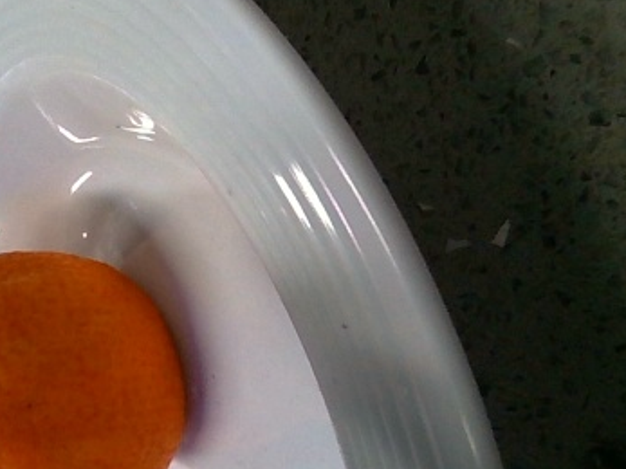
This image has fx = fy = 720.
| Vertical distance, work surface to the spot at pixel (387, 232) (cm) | 3.3 |
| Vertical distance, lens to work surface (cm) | 9.2 |
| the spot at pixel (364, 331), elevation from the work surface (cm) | 3.2 |
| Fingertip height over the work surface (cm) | 3.9 |
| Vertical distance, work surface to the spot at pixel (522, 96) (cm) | 0.0 |
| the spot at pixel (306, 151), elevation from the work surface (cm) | 3.3 |
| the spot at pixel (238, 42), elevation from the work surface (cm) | 3.3 |
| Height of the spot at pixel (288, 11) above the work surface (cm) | 0.0 |
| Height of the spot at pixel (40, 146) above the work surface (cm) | 1.7 |
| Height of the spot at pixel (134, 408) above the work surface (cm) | 2.6 |
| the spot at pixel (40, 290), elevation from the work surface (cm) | 3.5 |
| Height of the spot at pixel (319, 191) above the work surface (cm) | 3.3 |
